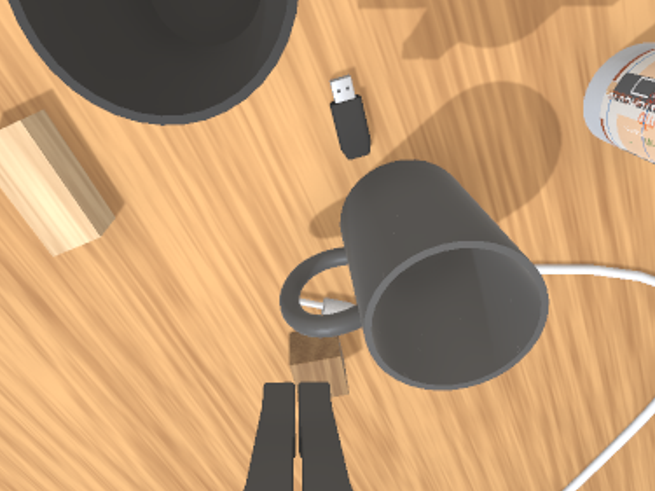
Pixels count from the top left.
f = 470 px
The 3D distance between the plug seen at [350, 119] and the mug seen at [435, 299] comes to 10.5cm.
The camera sees the block seen at [44, 182] at a depth of 22.1cm.
Pixel [170, 226] and the cube seen at [318, 362] sit about 11.7cm from each other.
The camera depth at the mug seen at [435, 299] is 25.7cm.
